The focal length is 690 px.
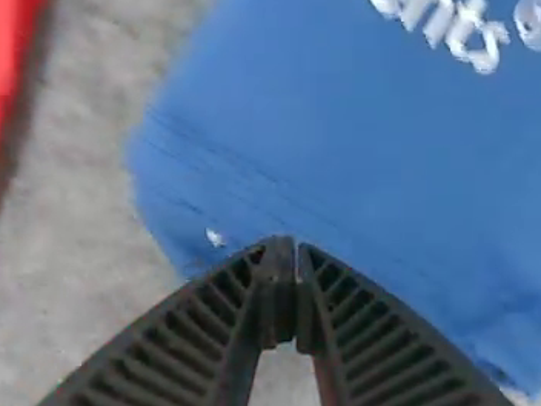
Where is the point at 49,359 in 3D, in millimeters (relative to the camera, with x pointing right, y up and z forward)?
(-84, -60, 285)

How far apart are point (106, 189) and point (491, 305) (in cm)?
15.0

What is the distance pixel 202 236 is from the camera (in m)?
0.214

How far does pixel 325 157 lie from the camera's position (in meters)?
0.198

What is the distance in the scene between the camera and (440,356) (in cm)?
9.9

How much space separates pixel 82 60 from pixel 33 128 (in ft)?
0.102

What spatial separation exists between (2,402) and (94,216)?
8.1 cm

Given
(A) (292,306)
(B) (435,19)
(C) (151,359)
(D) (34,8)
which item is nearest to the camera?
(C) (151,359)

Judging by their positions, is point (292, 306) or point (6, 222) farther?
point (6, 222)

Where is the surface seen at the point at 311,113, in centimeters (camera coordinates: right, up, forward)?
(1.2, 2.6, 19.6)

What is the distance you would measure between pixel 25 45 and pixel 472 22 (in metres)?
0.161

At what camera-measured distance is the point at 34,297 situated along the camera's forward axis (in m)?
0.280

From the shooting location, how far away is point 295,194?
199mm

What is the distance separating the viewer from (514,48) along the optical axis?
0.194 metres

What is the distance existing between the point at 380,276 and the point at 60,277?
0.135 metres

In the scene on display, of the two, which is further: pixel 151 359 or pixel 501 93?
pixel 501 93

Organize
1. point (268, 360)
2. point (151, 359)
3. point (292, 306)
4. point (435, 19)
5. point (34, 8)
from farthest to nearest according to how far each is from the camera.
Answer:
point (268, 360)
point (34, 8)
point (435, 19)
point (292, 306)
point (151, 359)

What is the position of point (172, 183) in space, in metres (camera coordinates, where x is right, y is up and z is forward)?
(-0.027, 0.005, 0.194)

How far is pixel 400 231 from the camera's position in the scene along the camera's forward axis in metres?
0.201

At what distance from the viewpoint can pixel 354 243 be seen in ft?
0.660

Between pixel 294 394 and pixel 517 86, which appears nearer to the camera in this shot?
pixel 517 86

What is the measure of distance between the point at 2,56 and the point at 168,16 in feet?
0.199

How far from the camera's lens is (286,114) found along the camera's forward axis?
0.196 meters
